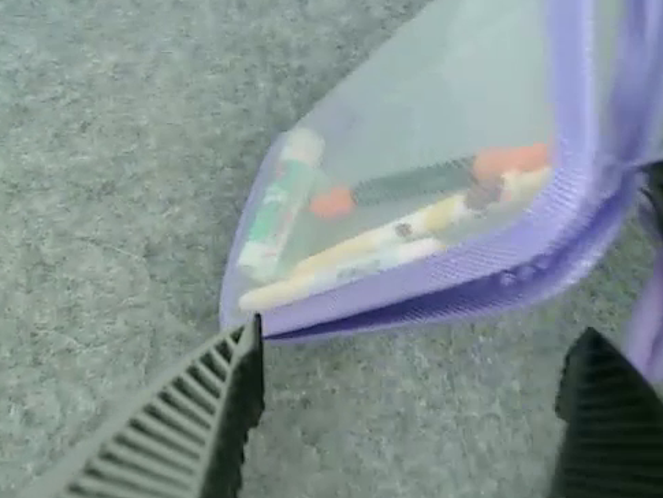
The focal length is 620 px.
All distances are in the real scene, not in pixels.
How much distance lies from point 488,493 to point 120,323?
0.196 meters

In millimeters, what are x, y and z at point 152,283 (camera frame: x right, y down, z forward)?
(-91, 18, 310)

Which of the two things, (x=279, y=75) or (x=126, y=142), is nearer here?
(x=126, y=142)

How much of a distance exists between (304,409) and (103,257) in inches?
4.97

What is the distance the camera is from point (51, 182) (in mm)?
318

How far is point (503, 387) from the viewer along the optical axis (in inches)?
12.70

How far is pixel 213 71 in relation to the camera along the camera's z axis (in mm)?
357

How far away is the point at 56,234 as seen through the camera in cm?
31.0

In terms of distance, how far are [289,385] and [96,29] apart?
23.1cm

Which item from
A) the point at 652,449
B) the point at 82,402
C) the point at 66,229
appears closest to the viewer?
the point at 652,449

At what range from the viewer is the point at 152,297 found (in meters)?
0.307

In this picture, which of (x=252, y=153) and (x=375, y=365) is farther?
(x=252, y=153)

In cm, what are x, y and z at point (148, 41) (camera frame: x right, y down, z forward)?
(-10.7, -12.1, 35.6)

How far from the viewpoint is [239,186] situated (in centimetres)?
33.6

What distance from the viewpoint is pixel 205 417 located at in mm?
97

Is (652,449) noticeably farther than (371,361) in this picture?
No

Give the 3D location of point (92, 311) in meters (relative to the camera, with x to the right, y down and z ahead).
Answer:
(-0.117, 0.030, 0.300)

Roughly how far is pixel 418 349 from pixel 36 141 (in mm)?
230

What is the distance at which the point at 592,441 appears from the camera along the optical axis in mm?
95

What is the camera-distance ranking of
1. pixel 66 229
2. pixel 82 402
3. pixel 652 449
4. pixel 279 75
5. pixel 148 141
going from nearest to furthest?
pixel 652 449
pixel 82 402
pixel 66 229
pixel 148 141
pixel 279 75

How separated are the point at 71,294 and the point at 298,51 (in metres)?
0.192

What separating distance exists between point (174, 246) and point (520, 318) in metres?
0.188

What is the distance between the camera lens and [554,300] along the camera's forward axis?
0.344 meters
